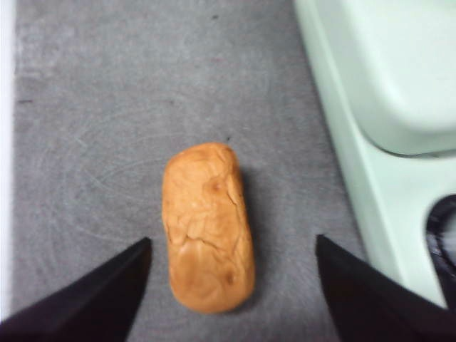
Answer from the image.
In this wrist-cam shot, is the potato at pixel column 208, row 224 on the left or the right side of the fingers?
Left.
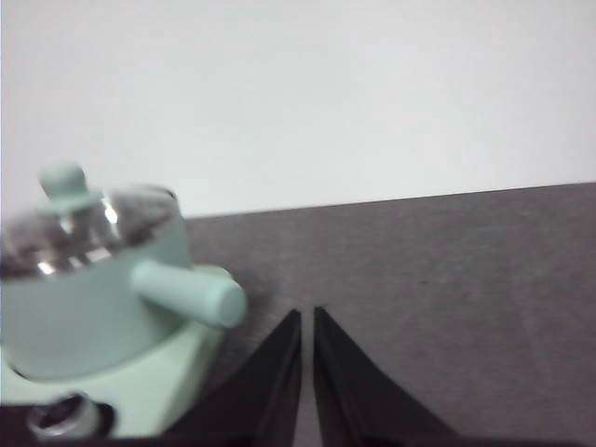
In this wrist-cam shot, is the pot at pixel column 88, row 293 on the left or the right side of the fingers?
Left.
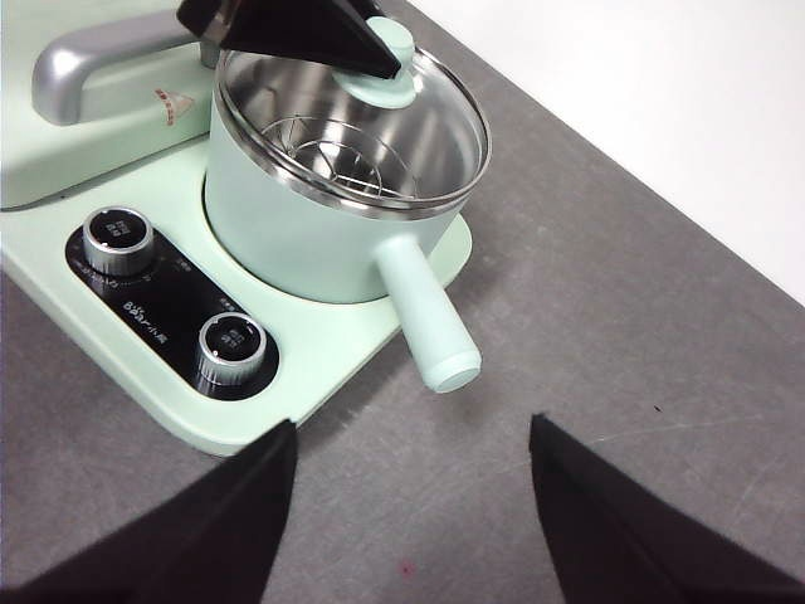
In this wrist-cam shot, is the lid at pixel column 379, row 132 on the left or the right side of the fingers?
Left.
